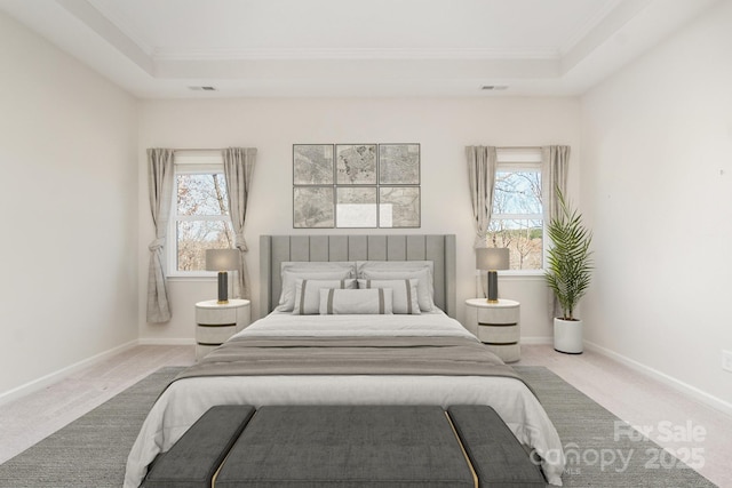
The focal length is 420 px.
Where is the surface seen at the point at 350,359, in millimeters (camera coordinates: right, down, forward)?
(-91, 678, 2480)

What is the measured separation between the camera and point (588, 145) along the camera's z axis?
185 inches

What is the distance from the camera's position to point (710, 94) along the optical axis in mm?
3086

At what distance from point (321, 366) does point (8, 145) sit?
295 cm

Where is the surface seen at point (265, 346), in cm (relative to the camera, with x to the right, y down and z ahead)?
(-65, 67, 276)

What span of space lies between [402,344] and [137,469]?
159 cm

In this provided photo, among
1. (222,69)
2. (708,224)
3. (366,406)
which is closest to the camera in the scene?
(366,406)

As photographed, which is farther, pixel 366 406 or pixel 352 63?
pixel 352 63

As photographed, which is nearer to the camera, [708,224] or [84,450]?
[84,450]

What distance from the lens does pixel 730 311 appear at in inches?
116

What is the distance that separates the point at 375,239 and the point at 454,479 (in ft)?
10.9

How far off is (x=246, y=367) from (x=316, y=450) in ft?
2.89

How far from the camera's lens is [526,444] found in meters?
2.12

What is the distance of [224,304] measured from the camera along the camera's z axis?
427cm

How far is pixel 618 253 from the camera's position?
4195 millimetres

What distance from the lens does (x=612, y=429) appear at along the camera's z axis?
2658 mm

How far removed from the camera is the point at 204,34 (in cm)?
390

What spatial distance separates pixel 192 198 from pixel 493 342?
3.74 m

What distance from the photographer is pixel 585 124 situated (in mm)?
4762

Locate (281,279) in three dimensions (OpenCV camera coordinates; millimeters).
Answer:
(-921, 388, 4629)

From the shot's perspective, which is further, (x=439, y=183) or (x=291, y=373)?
(x=439, y=183)

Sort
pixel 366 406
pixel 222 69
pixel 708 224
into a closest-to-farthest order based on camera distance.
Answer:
pixel 366 406, pixel 708 224, pixel 222 69

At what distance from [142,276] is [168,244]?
1.55 ft
